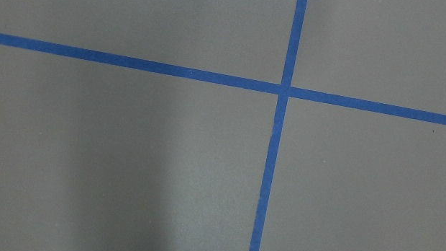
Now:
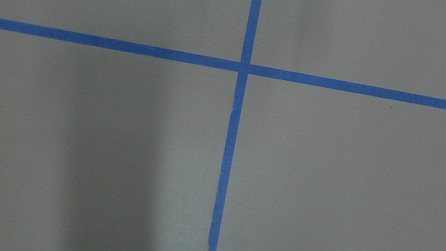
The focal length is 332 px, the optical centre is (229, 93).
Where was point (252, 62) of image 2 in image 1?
[292, 85]
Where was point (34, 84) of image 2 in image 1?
[72, 108]
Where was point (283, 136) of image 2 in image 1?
[324, 160]
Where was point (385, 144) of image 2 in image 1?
[427, 168]
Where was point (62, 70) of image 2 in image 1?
[99, 93]
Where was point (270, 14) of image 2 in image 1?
[311, 35]
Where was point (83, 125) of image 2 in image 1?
[120, 149]
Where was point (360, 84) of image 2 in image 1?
[402, 107]
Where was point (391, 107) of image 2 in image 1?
[434, 131]
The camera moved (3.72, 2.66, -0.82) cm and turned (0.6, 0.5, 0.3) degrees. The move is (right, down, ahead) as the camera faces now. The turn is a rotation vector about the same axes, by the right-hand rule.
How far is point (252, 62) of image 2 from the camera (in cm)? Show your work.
Match in image 1: (292, 85)
Lens distortion: small
Corrected for the turn = (292, 85) rotated by (-0.6, -0.5, -0.3) degrees = (289, 88)
Disparity in x = 289 - 252 = 37 px
Pixels from centre = 289 - 229 = 60 px
Depth = (focal length * move right - pixels from centre * move ahead) / disparity = (332 * 3.72 - 60 * (-0.82)) / 37 = (1235.04 - (-49.2)) / 37 = 1284.24 / 37 = 34.7 cm
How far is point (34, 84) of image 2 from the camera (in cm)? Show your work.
Match in image 1: (72, 108)
Lens distortion: small
Corrected for the turn = (72, 108) rotated by (-0.6, -0.5, -0.3) degrees = (68, 112)
Disparity in x = 68 - 34 = 34 px
Pixels from centre = 68 - 229 = -161 px
Depth = (focal length * move right - pixels from centre * move ahead) / disparity = (332 * 3.72 - (-161) * (-0.82)) / 34 = (1235.04 - 132.02) / 34 = 1103.02 / 34 = 32.4 cm
